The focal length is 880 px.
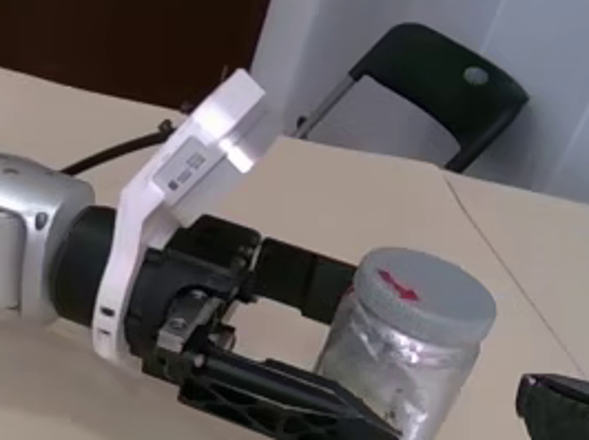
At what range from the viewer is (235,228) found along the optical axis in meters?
0.34

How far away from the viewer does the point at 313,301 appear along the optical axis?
35.4 centimetres

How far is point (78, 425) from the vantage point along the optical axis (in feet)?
1.15

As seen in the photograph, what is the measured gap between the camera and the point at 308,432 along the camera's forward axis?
0.985ft

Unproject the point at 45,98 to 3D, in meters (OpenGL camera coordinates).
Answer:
(-0.192, 0.094, -0.663)

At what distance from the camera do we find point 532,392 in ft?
0.35

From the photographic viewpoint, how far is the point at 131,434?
35.7 cm

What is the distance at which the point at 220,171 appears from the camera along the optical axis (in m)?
0.29

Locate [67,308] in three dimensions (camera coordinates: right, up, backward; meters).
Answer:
(-0.089, -0.034, -0.331)

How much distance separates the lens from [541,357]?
54.5 cm

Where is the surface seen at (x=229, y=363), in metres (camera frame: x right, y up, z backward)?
(-0.023, -0.050, -0.300)

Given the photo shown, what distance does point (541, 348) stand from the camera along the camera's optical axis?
0.56 meters
